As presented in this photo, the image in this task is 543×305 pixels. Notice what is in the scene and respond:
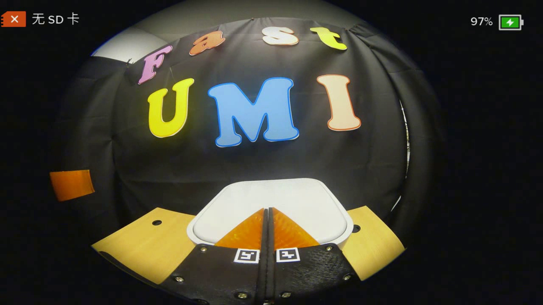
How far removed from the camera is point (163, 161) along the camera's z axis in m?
0.51

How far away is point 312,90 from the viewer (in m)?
0.48

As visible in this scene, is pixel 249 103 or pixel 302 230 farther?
pixel 249 103

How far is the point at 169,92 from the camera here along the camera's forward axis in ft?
1.44

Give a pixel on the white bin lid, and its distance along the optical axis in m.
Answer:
(271, 197), 0.218 m

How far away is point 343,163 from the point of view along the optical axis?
534mm

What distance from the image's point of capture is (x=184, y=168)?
525 millimetres

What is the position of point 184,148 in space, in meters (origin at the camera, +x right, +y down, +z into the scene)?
(-0.377, -0.034, 0.508)

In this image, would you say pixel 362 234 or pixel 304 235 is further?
pixel 362 234

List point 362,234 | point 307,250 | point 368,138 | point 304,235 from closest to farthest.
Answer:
1. point 307,250
2. point 304,235
3. point 362,234
4. point 368,138

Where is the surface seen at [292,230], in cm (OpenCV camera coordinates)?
(1.9, 7.5, 10.2)

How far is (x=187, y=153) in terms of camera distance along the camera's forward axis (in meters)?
0.51

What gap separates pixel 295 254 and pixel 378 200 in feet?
2.51

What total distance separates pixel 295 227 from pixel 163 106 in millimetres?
714

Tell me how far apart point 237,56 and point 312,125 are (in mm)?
492

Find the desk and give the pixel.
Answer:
[144, 245]

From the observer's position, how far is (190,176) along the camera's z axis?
535mm

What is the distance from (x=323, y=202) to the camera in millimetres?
183

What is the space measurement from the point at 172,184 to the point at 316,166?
2.267 feet
